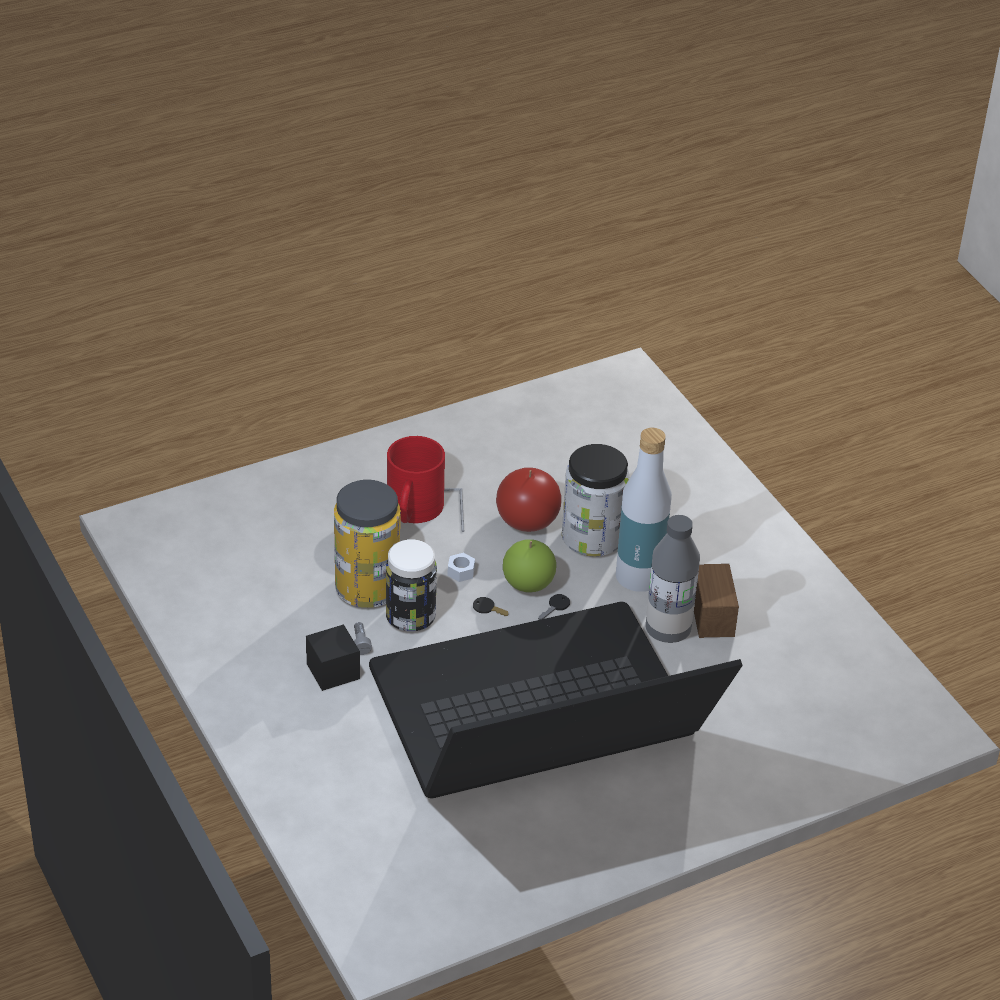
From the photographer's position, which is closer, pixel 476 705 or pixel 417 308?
pixel 476 705

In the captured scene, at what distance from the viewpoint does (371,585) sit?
9.541ft

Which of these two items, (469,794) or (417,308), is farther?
(417,308)

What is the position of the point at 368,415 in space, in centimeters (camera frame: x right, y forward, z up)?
(-23.3, 420.1, 15.0)

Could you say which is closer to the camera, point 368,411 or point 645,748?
point 645,748

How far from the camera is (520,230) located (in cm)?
464.1

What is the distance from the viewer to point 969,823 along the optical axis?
3534 millimetres

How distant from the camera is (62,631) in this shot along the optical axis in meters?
2.740

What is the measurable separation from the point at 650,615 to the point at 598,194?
1.989m

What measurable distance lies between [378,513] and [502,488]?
0.766ft

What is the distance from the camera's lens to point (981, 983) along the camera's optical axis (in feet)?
10.874

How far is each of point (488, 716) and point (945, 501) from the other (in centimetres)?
152.6

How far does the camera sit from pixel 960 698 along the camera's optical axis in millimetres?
3728

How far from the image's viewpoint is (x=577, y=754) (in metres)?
2.729

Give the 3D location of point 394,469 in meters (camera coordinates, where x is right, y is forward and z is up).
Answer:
(-0.134, 3.015, 0.039)

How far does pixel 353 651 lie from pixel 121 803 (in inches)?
12.77

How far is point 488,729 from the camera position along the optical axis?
2542mm
